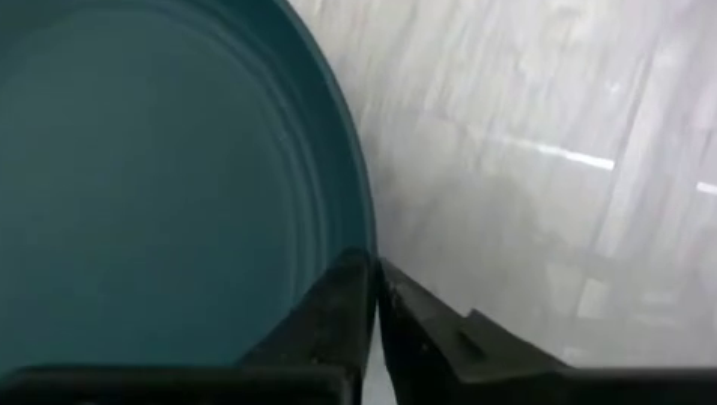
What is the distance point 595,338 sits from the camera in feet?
0.412

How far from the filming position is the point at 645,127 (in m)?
0.126

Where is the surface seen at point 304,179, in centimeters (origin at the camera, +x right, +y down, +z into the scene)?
(-1.5, -0.6, 13.0)

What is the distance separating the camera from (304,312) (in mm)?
74

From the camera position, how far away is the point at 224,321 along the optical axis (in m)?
0.133

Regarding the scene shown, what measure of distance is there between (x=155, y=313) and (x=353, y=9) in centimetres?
10.7

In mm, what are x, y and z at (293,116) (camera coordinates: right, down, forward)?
(-18, -23, 130)

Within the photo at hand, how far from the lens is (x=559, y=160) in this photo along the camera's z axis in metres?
0.130

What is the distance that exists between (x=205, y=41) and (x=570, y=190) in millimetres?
107

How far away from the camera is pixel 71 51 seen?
138 mm

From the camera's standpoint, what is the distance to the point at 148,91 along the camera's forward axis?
5.33 inches

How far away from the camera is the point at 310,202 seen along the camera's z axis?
130 millimetres

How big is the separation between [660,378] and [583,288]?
3.79 inches

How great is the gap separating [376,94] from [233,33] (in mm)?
44

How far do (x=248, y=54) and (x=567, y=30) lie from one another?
0.281ft

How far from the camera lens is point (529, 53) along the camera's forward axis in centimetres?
13.3

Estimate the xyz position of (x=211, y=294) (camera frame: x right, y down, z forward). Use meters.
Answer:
(-0.041, 0.025, 0.133)

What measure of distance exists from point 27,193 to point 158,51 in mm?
60
